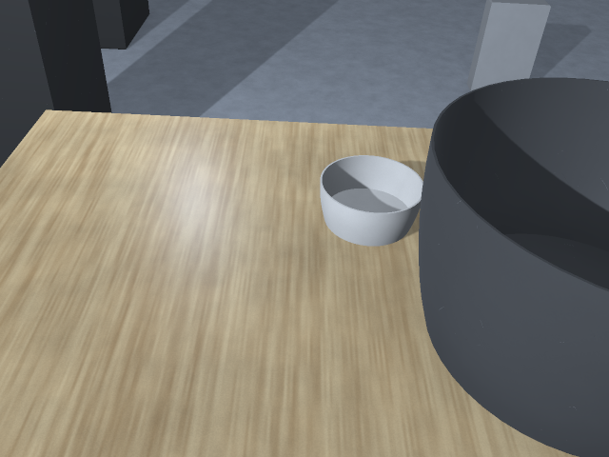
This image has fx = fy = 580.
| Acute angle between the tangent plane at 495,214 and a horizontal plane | 76 degrees |
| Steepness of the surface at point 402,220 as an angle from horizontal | 84 degrees |
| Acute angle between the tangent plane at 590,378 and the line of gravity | 5 degrees |
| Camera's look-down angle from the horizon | 38 degrees |
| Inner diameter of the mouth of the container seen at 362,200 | 74 millimetres |
